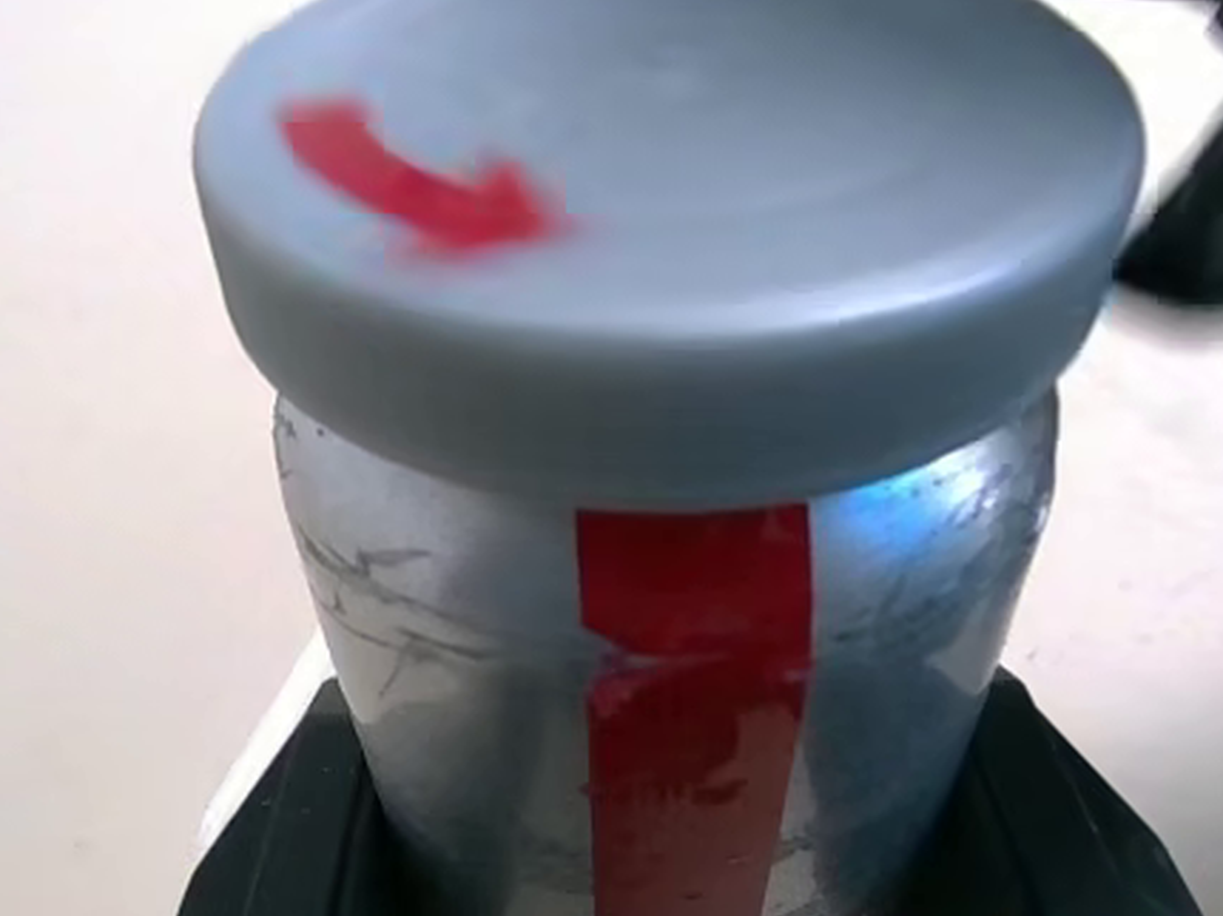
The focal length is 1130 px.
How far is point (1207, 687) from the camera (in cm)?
28.7
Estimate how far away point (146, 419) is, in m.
0.346
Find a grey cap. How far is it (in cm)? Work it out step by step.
Pixel: (587, 223)
Endpoints: (209, 224), (1124, 224)
Apparent span = 1124 - 209 = 915 px
Actual span ≈ 5.3 cm
Distance = focal length * actual span / apparent span = 1130 * 5.3 / 915 = 6.5 cm
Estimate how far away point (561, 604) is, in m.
0.072
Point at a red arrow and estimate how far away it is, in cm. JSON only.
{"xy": [493, 209], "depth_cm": 6.4}
